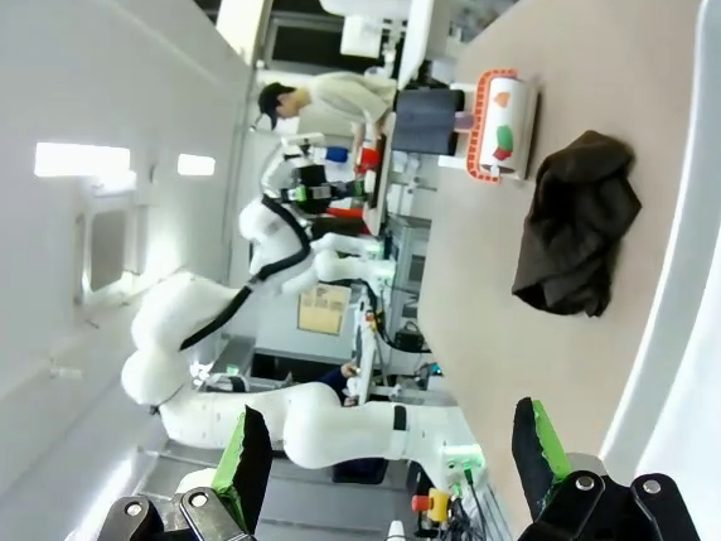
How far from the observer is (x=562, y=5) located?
16.53 inches

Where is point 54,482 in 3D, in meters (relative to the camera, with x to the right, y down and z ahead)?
(-1.833, 1.250, 2.113)

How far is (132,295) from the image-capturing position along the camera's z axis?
3173 millimetres

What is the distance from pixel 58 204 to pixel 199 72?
2.168m

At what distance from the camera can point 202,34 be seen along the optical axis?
3591 mm

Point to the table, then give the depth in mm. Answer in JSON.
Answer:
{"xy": [485, 293], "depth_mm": 604}

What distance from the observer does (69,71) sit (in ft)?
6.375

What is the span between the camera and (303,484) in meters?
3.674

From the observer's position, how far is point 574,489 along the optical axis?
8.4 cm

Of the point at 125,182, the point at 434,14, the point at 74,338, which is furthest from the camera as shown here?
the point at 125,182

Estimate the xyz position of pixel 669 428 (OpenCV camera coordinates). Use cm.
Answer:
(18.1, 9.2, 21.6)

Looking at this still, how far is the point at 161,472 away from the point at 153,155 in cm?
264.4

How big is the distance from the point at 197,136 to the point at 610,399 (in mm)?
4314

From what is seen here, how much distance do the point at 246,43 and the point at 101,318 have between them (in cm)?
364.9

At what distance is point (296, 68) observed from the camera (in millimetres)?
5331

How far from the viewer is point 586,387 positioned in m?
0.326

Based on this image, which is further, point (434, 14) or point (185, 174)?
point (185, 174)

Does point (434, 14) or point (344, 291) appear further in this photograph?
point (344, 291)

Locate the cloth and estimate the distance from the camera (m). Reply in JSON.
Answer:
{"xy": [576, 226], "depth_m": 0.323}
